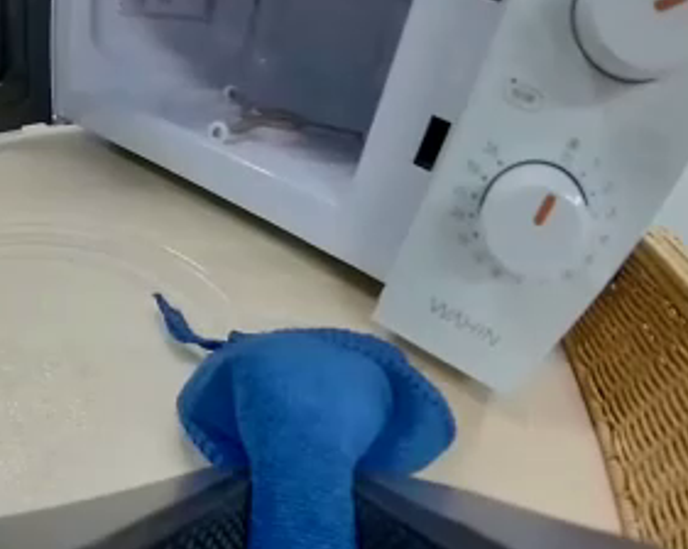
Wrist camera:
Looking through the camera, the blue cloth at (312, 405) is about 9.9 centimeters away.
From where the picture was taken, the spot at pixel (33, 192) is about 20.5 centimeters away.
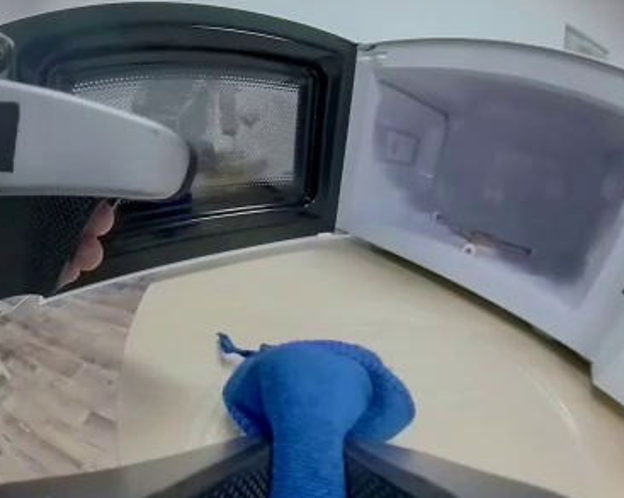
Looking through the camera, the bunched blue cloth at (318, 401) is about 8.9 centimeters away.
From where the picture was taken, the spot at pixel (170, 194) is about 8.2 centimeters away.
